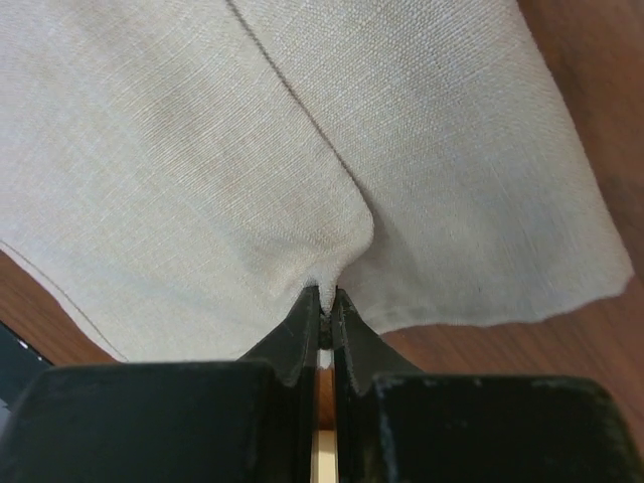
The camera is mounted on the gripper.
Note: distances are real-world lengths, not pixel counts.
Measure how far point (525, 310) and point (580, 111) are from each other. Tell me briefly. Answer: approx 2.8 in
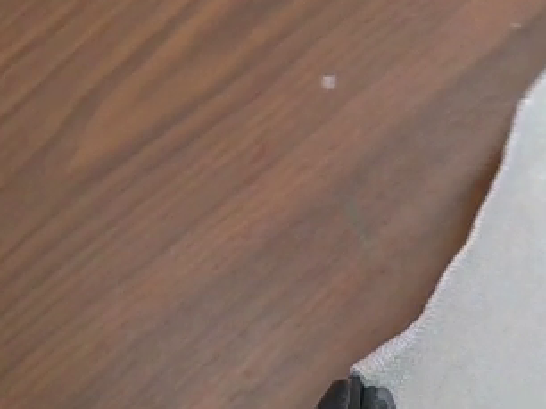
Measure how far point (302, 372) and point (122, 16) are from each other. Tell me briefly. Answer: approx 7.1 in
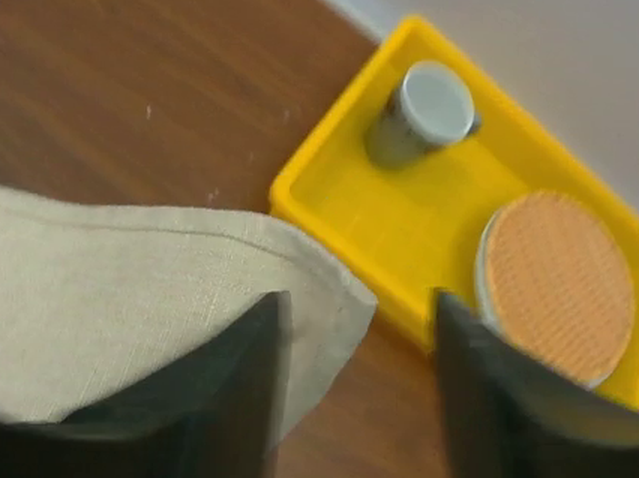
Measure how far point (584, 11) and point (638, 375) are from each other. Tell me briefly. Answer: approx 12.9 in
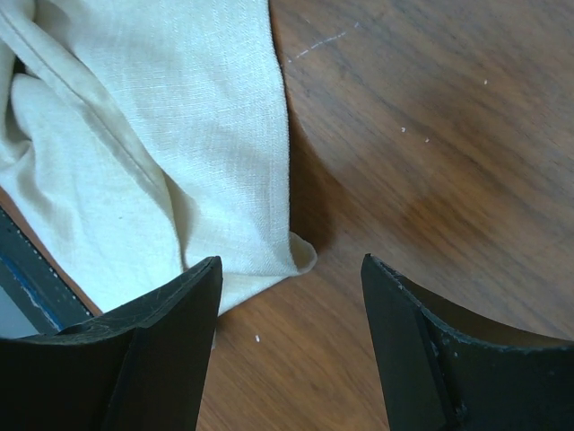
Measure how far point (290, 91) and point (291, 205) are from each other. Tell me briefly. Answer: approx 2.5 in
